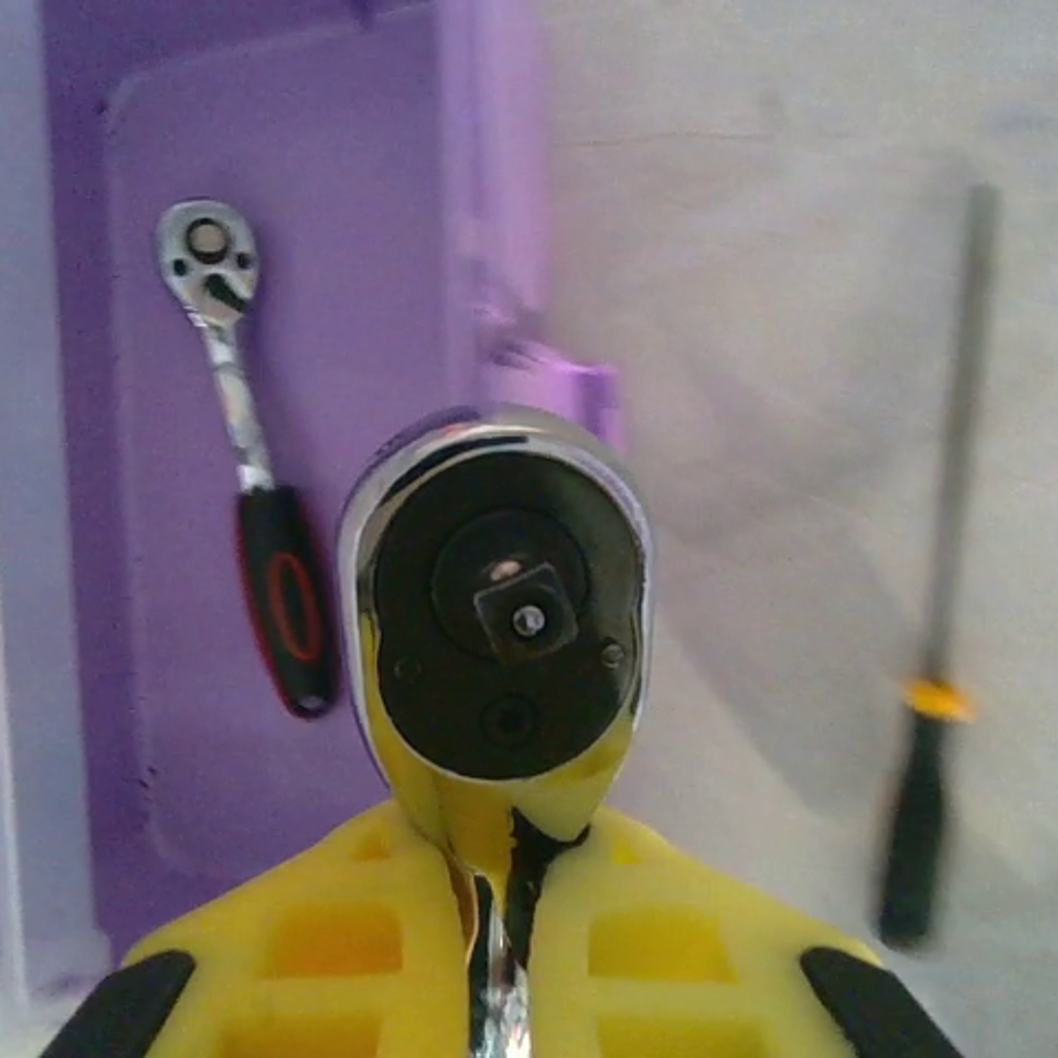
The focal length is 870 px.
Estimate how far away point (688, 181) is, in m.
0.214
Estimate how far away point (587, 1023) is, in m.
0.054
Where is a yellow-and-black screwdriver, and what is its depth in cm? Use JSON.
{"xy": [935, 699], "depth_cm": 19.0}
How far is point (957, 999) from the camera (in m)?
0.206
